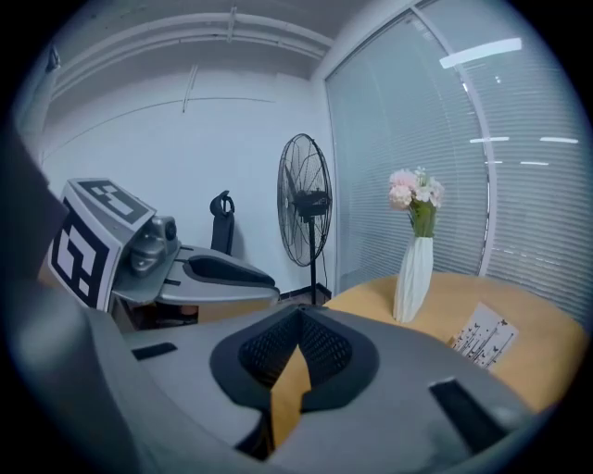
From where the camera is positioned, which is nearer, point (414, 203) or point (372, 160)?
point (414, 203)

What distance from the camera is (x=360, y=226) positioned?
1046 mm

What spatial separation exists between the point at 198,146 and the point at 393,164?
152.1 centimetres

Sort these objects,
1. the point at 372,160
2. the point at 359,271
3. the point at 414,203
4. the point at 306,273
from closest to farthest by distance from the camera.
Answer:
1. the point at 414,203
2. the point at 372,160
3. the point at 359,271
4. the point at 306,273

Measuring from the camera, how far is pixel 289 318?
0.09 meters

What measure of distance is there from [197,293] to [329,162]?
140.6cm

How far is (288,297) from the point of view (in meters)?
1.50

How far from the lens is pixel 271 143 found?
3.880 feet

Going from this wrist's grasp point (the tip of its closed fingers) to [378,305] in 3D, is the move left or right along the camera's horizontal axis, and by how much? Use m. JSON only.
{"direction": "right", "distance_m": 0.239}

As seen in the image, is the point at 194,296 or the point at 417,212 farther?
the point at 417,212

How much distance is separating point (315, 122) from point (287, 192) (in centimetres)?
104.2

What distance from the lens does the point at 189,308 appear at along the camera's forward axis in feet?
0.25

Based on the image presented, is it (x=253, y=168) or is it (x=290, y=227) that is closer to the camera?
(x=290, y=227)

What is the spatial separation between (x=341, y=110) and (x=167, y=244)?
4.960 feet

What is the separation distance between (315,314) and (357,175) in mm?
1148

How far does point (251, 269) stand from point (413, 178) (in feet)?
1.01

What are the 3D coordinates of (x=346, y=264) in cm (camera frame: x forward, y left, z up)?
(125.3, -45.5, -28.4)

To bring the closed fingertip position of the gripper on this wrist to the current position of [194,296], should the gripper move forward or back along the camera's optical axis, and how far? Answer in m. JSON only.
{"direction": "back", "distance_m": 0.029}

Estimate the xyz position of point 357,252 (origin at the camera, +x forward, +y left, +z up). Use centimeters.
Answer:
(111.1, -49.9, -15.2)

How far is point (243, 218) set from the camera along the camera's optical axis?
47.23 inches

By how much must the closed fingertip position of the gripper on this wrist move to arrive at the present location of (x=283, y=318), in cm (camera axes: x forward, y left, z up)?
(-2.4, 0.2, -0.1)

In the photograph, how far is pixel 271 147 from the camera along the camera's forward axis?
119.4cm

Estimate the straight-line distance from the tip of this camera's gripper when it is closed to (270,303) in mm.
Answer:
21

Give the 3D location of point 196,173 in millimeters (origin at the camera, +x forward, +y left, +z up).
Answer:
(993, 866, 522)

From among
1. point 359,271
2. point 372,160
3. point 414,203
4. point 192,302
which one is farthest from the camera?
point 359,271

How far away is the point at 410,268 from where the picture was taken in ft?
0.78

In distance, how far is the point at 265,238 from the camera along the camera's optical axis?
130.0 cm
